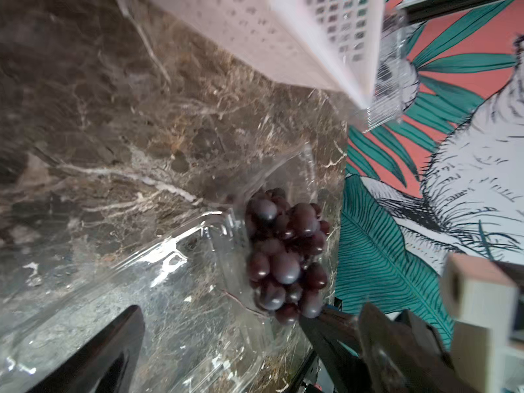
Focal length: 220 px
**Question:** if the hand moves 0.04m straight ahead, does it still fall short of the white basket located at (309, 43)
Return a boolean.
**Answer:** True

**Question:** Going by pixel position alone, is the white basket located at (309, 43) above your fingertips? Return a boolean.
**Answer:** True.

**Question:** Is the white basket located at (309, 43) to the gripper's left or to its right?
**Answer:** The answer is right.

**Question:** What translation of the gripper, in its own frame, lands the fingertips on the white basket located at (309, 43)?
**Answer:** The gripper should go 0.029m right, 0.099m up and 0.059m forward.

